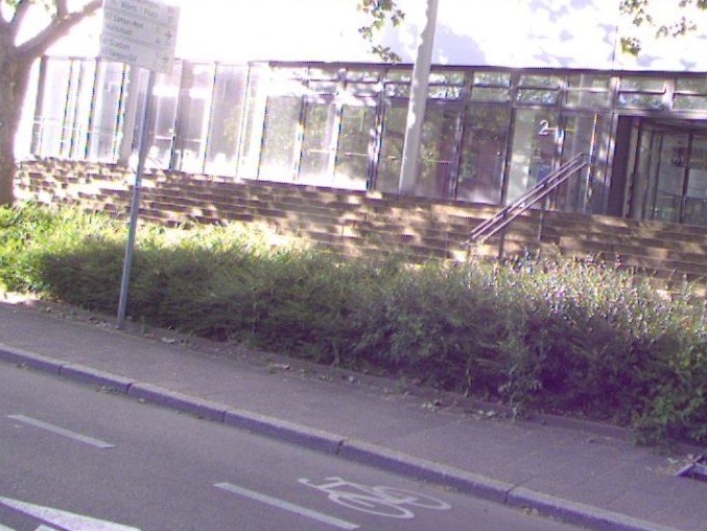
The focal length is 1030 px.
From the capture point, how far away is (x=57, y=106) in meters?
34.2

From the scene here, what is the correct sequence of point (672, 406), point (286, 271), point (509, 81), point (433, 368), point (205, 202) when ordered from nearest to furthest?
point (672, 406) < point (433, 368) < point (286, 271) < point (205, 202) < point (509, 81)

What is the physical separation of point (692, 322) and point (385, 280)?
358cm

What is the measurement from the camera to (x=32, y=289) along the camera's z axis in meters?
13.0

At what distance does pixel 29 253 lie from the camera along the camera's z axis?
12922 millimetres

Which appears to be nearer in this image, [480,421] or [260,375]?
[480,421]

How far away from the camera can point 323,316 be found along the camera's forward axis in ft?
34.3

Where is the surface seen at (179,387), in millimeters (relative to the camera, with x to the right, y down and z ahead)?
(-1477, 995, 8972)

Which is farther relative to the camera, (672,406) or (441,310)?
(441,310)

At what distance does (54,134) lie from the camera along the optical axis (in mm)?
34307

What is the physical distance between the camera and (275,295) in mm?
10976

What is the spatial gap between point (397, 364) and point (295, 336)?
46.8 inches

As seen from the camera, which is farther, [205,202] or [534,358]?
[205,202]

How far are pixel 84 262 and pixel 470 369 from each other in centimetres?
549

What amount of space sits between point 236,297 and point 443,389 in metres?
2.74

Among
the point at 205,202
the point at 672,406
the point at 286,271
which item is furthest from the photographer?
the point at 205,202

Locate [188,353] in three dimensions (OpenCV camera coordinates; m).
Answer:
(-1.65, 0.85, 10.61)

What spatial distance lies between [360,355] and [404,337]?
2.69 ft

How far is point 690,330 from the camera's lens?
27.3ft

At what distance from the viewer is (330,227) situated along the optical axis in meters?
19.2

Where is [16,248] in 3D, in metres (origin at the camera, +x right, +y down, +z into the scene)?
(-4.23, -0.21, 13.37)

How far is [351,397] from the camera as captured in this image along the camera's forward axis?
9230mm

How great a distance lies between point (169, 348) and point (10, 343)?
1.54m
